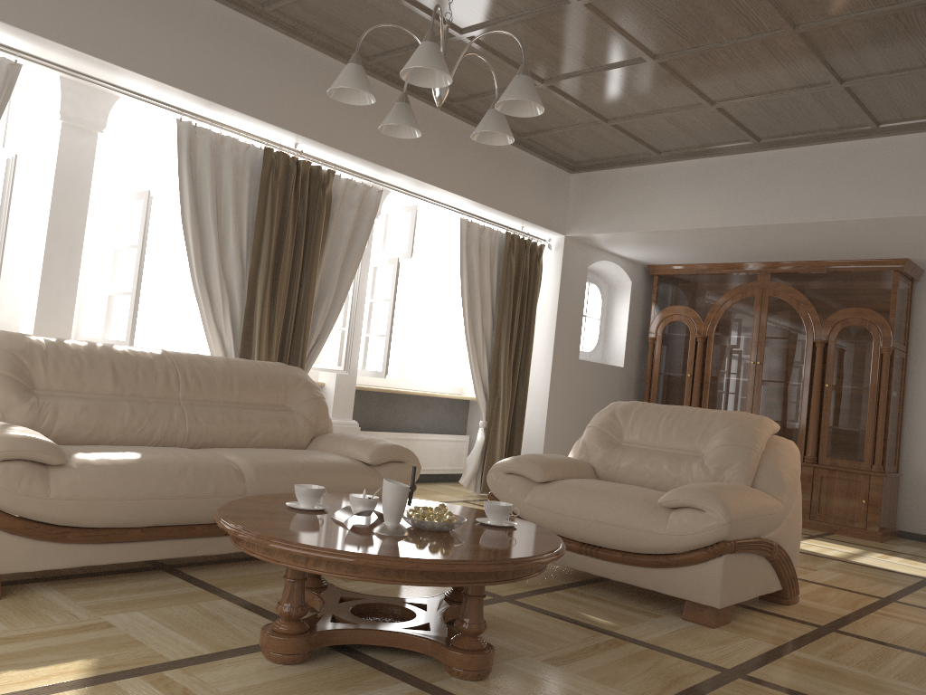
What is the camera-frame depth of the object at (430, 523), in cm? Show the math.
Edge pixels: (405, 517), (464, 522)
Real size across the view ≈ 19.6 cm
Apparent size = √((464 − 405)² + (522 − 517)²) = 59 px
Focal length ≈ 800 px
Depth = focal length × real size ÷ apparent size = 800 × 19.6 ÷ 59 = 265.8 cm
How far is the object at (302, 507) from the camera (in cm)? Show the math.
Edge pixels: (285, 504), (327, 509)
Real size across the view ≈ 14.7 cm
Apparent size = √((327 − 285)² + (509 − 504)²) = 42 px
Depth = focal length × real size ÷ apparent size = 800 × 14.7 ÷ 42 = 280.0 cm
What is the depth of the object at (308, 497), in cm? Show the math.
Edge pixels: (294, 492), (325, 492)
Real size across the view ≈ 10.9 cm
Apparent size = 325 − 294 = 31 px
Depth = focal length × real size ÷ apparent size = 800 × 10.9 ÷ 31 = 281.3 cm
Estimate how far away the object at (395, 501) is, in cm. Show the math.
Edge pixels: (413, 466), (403, 535)
Real size across the view ≈ 21.8 cm
Apparent size = √((413 − 403)² + (535 − 466)²) = 70 px
Depth = focal length × real size ÷ apparent size = 800 × 21.8 ÷ 70 = 249.1 cm
